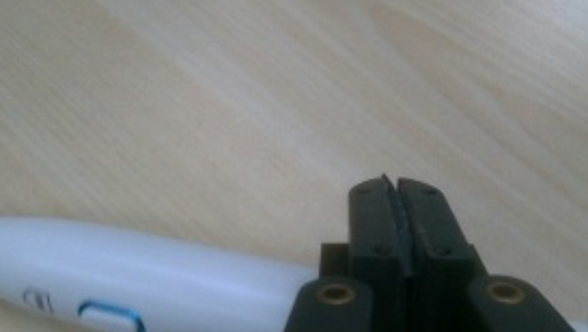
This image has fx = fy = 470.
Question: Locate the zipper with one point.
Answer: No zipper in view

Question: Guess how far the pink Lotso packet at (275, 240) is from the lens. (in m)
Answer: Pink Lotso packet not visible

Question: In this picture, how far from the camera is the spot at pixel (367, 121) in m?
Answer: 0.152 m

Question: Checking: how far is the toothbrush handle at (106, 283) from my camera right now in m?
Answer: 0.119 m

